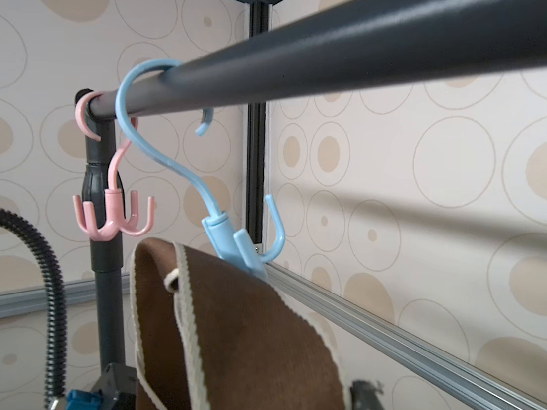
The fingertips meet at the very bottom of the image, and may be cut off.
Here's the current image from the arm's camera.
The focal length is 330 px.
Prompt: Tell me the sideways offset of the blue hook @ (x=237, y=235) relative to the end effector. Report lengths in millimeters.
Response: left 27

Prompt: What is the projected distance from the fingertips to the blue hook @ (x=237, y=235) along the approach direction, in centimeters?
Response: 5.7

